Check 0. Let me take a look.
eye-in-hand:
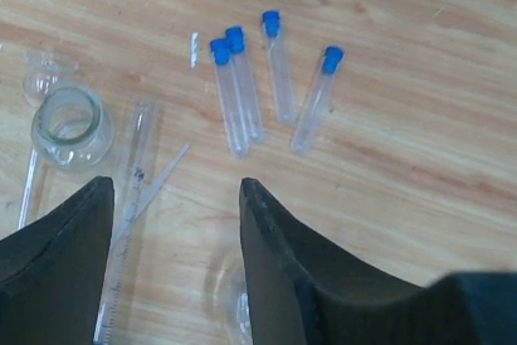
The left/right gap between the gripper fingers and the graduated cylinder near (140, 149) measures 0.03 m to the left.
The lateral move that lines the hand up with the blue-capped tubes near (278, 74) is 0.07 m to the right.
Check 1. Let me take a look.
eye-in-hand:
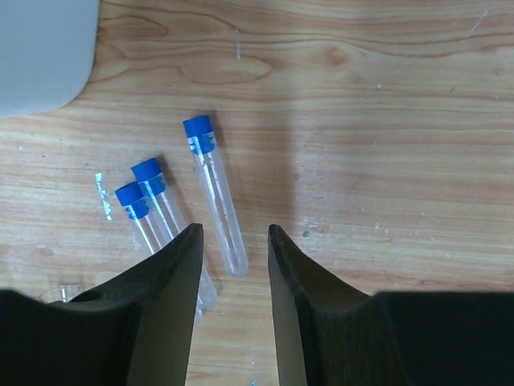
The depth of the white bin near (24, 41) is 0.11 m.
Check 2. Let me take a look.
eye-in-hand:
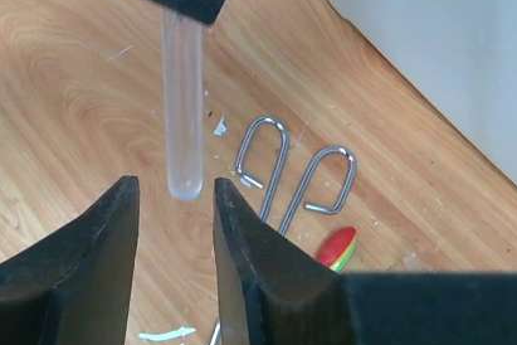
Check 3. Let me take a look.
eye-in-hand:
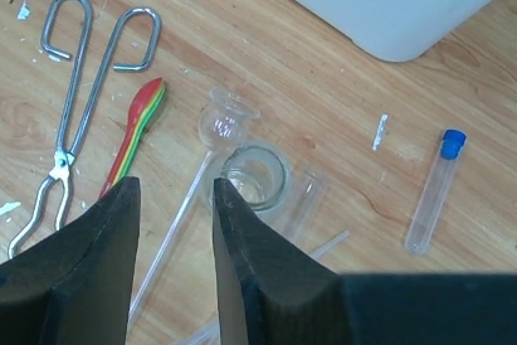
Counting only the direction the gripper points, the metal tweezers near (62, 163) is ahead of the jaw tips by 0.10 m.
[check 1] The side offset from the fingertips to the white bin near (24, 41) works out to 0.07 m to the left.
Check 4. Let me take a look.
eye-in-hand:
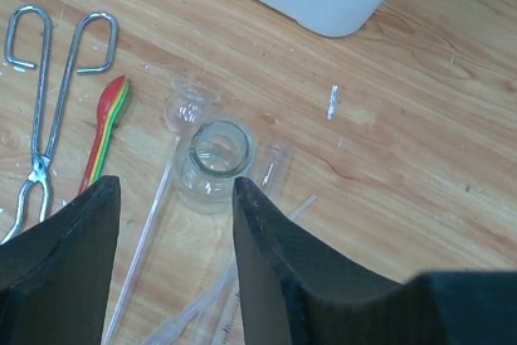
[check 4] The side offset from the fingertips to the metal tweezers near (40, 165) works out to 0.09 m to the left.
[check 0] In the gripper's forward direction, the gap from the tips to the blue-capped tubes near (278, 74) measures 0.17 m.
